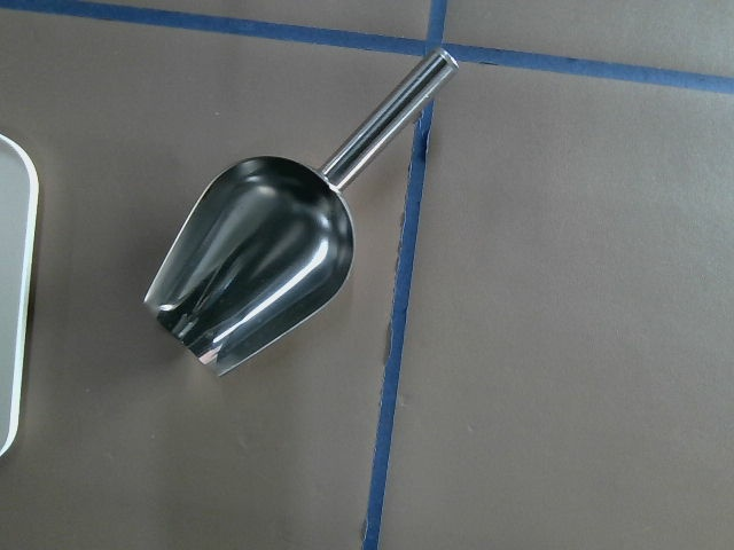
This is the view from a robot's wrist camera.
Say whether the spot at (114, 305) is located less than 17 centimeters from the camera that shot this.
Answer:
Nope
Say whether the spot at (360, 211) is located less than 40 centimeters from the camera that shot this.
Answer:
Yep
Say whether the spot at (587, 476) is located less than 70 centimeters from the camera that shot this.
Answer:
Yep
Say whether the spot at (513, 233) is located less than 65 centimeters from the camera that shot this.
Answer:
Yep
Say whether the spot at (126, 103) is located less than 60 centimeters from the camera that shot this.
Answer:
Yep
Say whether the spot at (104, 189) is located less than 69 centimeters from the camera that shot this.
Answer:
Yep
